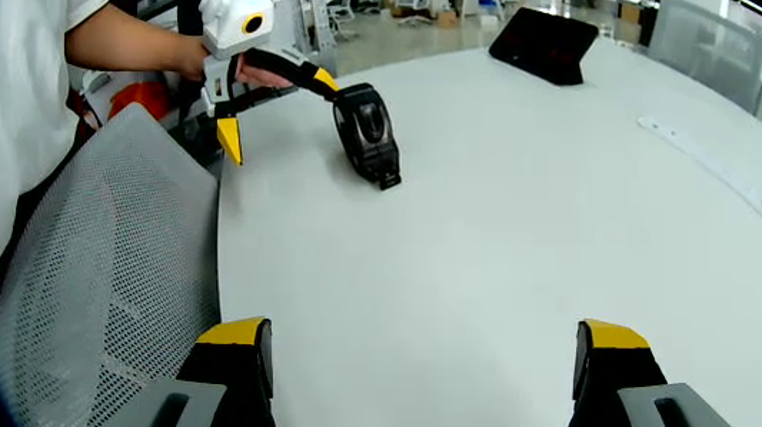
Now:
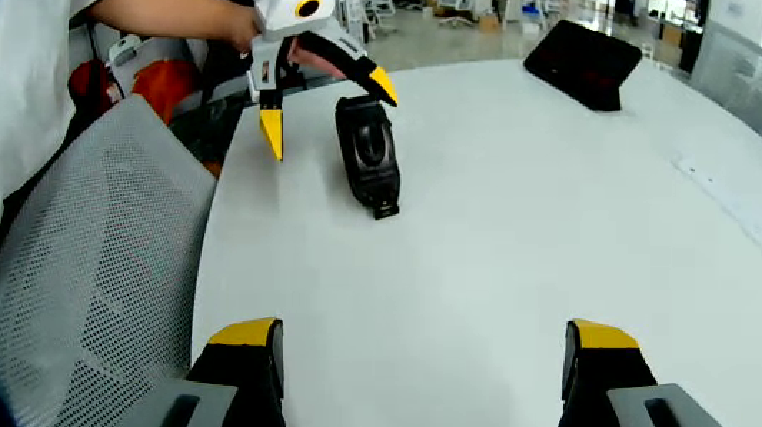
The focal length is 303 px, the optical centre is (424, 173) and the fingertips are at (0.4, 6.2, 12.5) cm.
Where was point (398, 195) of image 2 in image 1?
[398, 167]
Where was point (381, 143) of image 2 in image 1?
[380, 122]
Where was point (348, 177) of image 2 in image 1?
[349, 158]
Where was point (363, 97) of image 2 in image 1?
[358, 85]
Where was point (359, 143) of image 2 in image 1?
[362, 122]
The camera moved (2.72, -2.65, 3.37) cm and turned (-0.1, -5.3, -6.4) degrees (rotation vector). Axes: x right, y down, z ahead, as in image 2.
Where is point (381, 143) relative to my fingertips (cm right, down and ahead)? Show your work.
Same point in image 1: (380, 122)
Lens distortion: small
With the camera's turn undone = (380, 122) rotated by (0.1, 5.3, 6.4) degrees = (414, 119)
Parallax in x = 414 − 381 = 33 px
Pixels from centre = 414 − 424 = -10 px
Depth = (focal length × move right − pixels from centre × move ahead) / parallax = (303 × 2.72 − (-10) × 3.37) / 33 = (824.16 − (-33.7)) / 33 = 857.86 / 33 = 26.0 cm
Right of the camera = (x − centre x) × depth / focal length = (381 − 424) × 26.0 / 303 = -3.7 cm
Down from the camera = (y − centre y) × depth / focal length = (143 − 173) × 26.0 / 303 = -2.6 cm
Offset = (right, down, depth) − fingertips = (-3.7, -2.6, 26.0) − (0.4, 6.2, 12.5) = (-4.1, -8.8, 13.5) cm
Between the fingers? no
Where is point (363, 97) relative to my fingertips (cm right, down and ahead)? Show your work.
Same point in image 1: (358, 85)
Lens distortion: small
With the camera's turn undone = (358, 85) rotated by (0.1, 5.3, 6.4) degrees = (397, 81)
Parallax in x = 397 − 363 = 34 px
Pixels from centre = 397 − 424 = -27 px
Depth = (focal length × move right − pixels from centre × move ahead) / parallax = (303 × 2.72 − (-27) × 3.37) / 34 = (824.16 − (-90.99)) / 34 = 915.15 / 34 = 26.9 cm
Right of the camera ≈ -5.6 cm
Down from the camera ≈ -7.0 cm
Offset = (right, down, depth) − fingertips = (-5.6, -7.0, 26.9) − (0.4, 6.2, 12.5) = (-6.0, -13.2, 14.4) cm
Between the fingers? no
